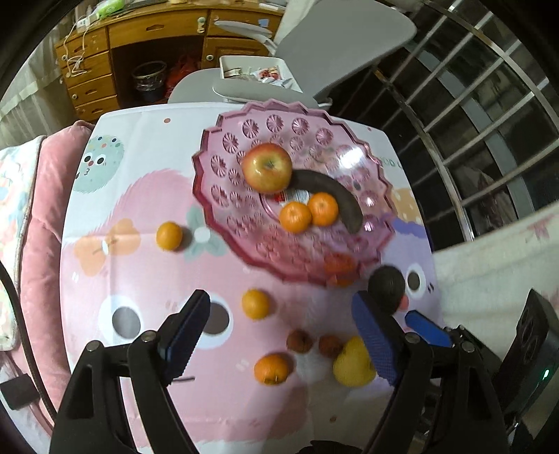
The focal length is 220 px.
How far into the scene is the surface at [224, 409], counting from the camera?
0.197 metres
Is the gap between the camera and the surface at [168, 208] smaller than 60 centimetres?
yep
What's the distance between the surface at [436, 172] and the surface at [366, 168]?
0.322 metres
